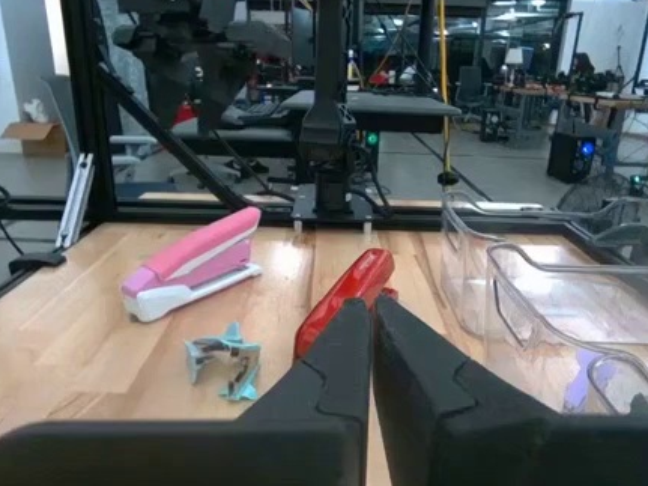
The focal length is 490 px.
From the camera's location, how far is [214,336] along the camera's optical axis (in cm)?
46.1

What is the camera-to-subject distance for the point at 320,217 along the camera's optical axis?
0.754 meters

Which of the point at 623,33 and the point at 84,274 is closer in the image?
the point at 84,274

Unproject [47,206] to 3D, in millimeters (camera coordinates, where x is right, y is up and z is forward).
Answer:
(-442, 58, 776)

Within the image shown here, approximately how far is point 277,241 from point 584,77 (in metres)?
4.891

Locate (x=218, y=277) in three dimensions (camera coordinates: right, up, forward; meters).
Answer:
(-0.117, -0.038, 0.545)

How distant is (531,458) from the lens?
0.135ft

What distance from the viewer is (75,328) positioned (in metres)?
0.467

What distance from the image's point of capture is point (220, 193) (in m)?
0.757

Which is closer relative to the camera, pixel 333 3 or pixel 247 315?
pixel 247 315

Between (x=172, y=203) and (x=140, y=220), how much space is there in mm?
64

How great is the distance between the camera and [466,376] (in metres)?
0.069

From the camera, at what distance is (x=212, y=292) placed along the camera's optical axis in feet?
1.749

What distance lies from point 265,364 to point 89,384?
140mm

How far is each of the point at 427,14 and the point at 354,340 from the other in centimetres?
164.4

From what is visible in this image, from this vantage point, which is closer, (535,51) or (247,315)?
(247,315)

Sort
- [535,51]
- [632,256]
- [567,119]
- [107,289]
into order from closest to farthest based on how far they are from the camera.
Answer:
[107,289]
[632,256]
[567,119]
[535,51]

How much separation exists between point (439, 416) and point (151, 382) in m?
0.376

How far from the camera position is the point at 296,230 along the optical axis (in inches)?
29.30

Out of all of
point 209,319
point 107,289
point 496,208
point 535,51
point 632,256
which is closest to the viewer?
point 209,319

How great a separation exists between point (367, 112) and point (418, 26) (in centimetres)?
56.0

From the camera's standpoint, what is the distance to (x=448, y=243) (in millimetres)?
529

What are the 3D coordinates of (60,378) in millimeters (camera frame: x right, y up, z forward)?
(-214, -110, 397)
